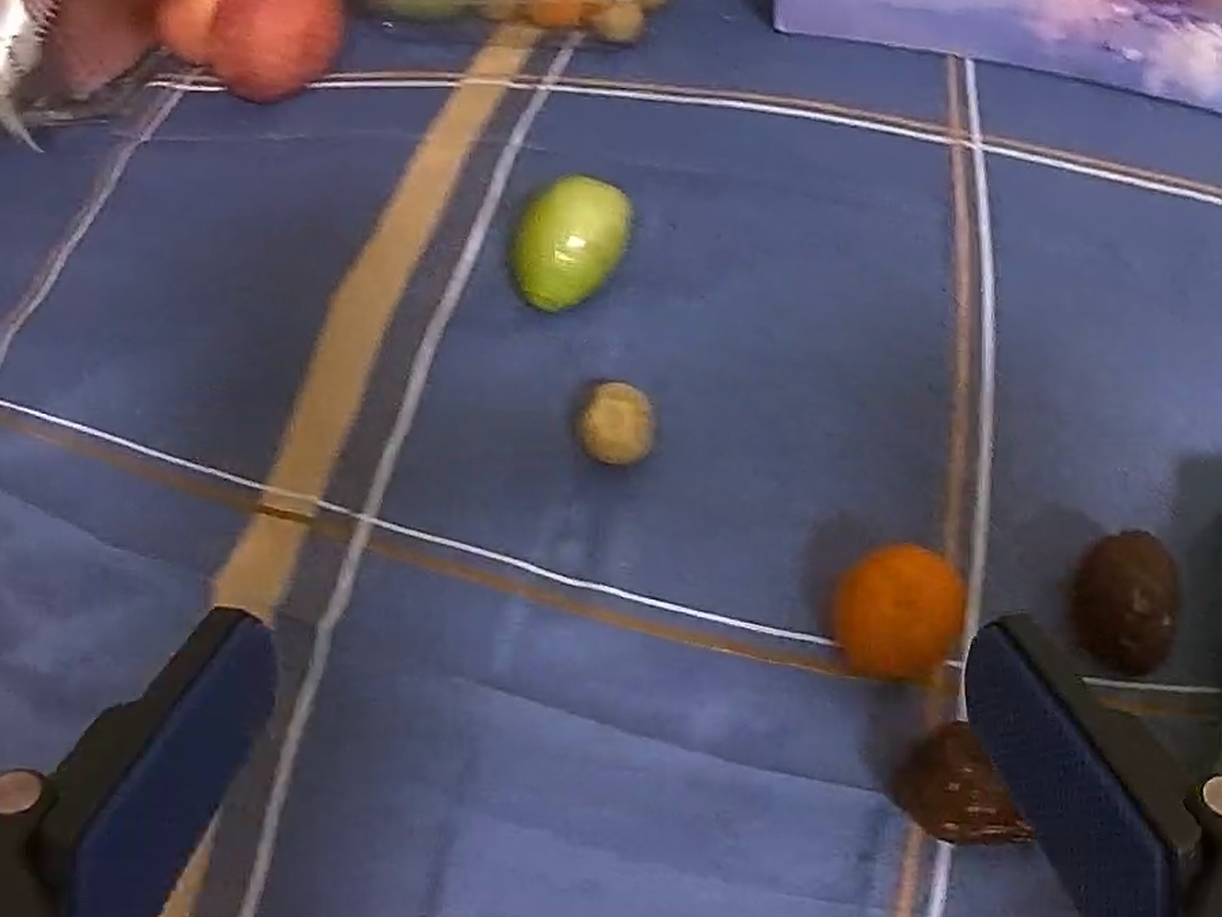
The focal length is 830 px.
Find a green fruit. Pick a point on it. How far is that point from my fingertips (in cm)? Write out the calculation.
Where the fingertips would meet: at (610, 584), depth ≈ 13.1 cm
Green fruit: at (573, 232), depth ≈ 28.8 cm
Forward = object depth − fingertip depth = 28.8 − 13.1 = 15.7 cm
Right of the fingertips ≈ -1.3 cm
Down from the fingertips ≈ -8.2 cm
Straight-line distance = √(forward² + right² + down²) = √(15.7² + (-1.3)² + (-8.2)²) = 17.8 cm
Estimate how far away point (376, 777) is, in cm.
22.0
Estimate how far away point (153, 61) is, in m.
0.44
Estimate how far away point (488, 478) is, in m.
0.27
